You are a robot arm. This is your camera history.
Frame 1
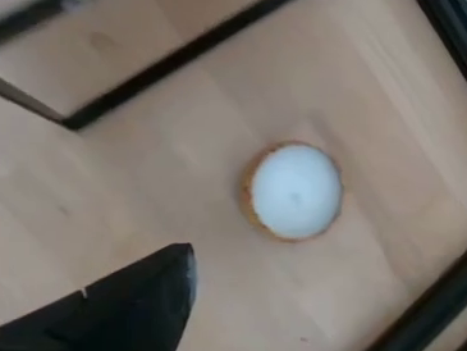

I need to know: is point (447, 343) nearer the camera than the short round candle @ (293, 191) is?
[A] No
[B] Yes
A
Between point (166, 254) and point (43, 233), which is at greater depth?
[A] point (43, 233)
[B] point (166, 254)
A
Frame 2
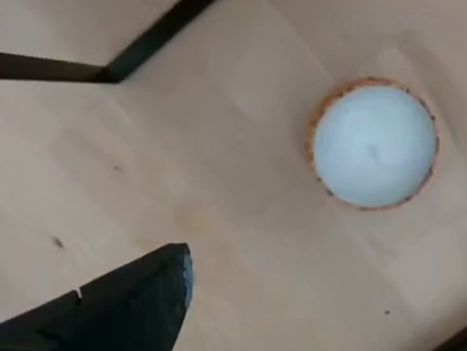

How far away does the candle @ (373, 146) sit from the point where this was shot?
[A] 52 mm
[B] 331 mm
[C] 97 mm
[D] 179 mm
D
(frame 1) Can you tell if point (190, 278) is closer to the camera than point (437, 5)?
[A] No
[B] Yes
B
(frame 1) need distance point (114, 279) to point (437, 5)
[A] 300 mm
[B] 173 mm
A
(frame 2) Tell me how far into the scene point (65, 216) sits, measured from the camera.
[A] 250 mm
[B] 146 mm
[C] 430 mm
A
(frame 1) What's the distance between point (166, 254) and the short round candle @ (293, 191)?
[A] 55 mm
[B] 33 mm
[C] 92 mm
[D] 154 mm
D
